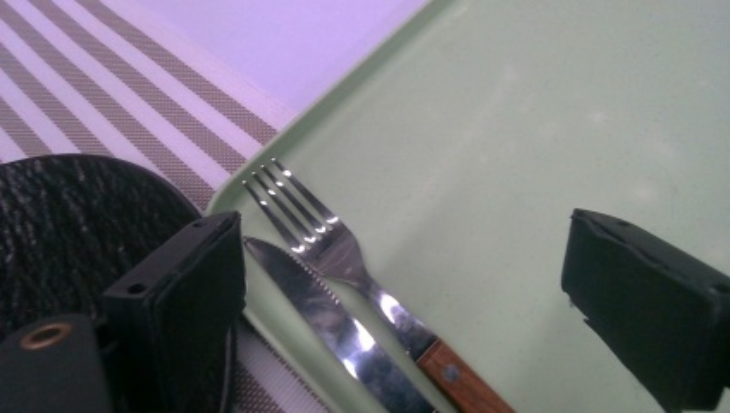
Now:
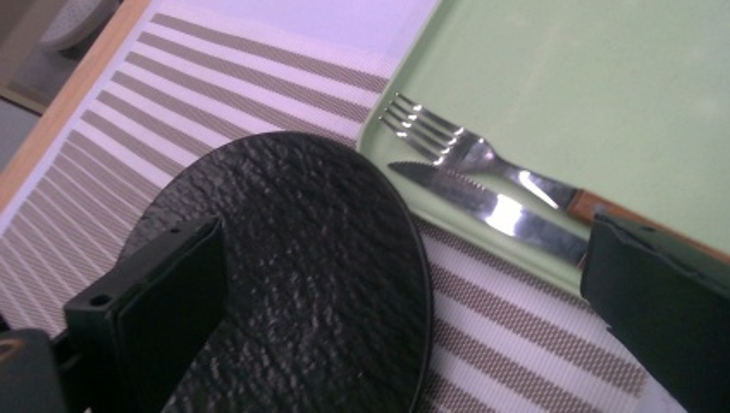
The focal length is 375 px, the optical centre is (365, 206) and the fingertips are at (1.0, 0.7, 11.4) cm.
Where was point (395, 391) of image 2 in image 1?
out of view
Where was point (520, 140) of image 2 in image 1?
[396, 253]
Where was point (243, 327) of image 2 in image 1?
out of view
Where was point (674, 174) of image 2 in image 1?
[542, 344]
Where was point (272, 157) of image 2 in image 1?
[104, 189]
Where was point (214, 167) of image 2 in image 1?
[24, 180]
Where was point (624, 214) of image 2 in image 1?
[476, 385]
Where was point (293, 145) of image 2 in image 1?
[132, 182]
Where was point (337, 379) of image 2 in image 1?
out of view
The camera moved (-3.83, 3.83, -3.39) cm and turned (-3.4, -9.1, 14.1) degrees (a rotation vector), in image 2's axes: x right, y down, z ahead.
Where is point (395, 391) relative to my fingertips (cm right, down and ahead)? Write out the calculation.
Match in image 1: out of view, so can't triangulate
Depth ~ 16.3 cm
Right of the camera = (x - centre x) * depth / focal length = (395 - 365) * 16.3 / 375 = 1.3 cm
Down from the camera = (y - centre y) * depth / focal length = (391 - 206) * 16.3 / 375 = 8.0 cm
From the fingertips = (right, down, depth) - fingertips = (1.3, 8.0, 16.3) - (1.0, 0.7, 11.4) = (0.3, 7.3, 4.9) cm
Between the fingers? no
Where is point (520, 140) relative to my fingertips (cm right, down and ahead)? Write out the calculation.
Match in image 1: (396, 253)
Lens distortion: small
With the camera's turn undone = (396, 253) rotated by (3.4, 9.1, -14.1) degrees = (465, 215)
Parallax in y = 215 - 140 = 75 px
Pixels from centre = 215 - 206 = 9 px
Depth = (focal length * move down - pixels from centre * move ahead) / parallax = (375 * 3.83 - 9 * (-3.39)) / 75 = (1436.25 - (-30.51)) / 75 = 1466.76 / 75 = 19.6 cm
Right of the camera = (x - centre x) * depth / focal length = (520 - 365) * 19.6 / 375 = 8.1 cm
Down from the camera = (y - centre y) * depth / focal length = (140 - 206) * 19.6 / 375 = -3.4 cm
From the fingertips = (right, down, depth) - fingertips = (8.1, -3.4, 19.6) - (1.0, 0.7, 11.4) = (7.1, -4.1, 8.2) cm
Between the fingers? no
